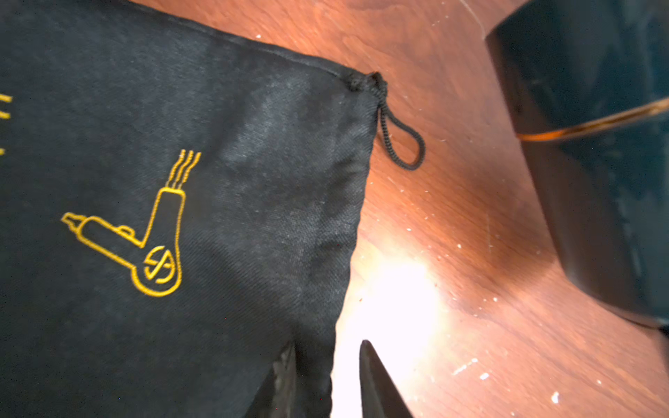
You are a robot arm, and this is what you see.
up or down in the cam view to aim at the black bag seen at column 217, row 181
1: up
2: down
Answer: 1
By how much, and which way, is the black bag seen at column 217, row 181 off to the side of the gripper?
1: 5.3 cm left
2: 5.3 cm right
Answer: 1
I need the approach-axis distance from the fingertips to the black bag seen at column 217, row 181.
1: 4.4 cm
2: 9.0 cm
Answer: 1
